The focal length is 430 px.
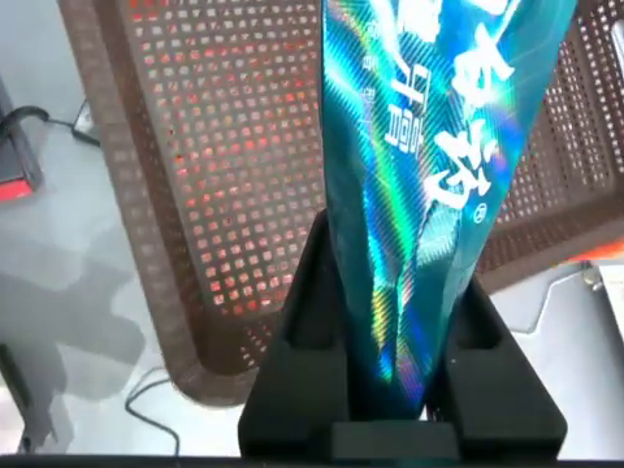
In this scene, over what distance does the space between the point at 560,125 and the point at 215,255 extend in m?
0.40

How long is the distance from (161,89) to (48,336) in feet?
2.62

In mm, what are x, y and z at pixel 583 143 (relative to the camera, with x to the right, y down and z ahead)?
(309, -103, 457)

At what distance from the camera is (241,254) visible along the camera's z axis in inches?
13.17

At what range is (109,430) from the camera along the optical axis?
38.06 inches

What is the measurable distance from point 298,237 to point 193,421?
2.581 ft

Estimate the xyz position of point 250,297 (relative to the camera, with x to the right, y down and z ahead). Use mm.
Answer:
(-46, 48, 330)

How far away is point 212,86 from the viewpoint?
0.34 m

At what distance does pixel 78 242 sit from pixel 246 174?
0.74 metres

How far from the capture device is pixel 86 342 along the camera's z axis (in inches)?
37.29

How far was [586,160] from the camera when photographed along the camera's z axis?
1.498 ft

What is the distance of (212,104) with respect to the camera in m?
0.34

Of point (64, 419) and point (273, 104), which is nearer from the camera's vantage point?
point (273, 104)

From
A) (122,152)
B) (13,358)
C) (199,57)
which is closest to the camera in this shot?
(122,152)

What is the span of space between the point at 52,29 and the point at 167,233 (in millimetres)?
910

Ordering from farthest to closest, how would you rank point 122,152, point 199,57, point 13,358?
point 13,358, point 199,57, point 122,152

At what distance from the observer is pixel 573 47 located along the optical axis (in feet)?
1.49

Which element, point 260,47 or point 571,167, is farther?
point 571,167

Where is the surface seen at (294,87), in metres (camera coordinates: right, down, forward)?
(-0.014, -0.124, 0.363)

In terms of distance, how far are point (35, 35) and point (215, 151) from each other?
84.3 centimetres

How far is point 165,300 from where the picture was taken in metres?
0.24

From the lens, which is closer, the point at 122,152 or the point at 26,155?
the point at 122,152

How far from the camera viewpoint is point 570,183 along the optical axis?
0.45 meters
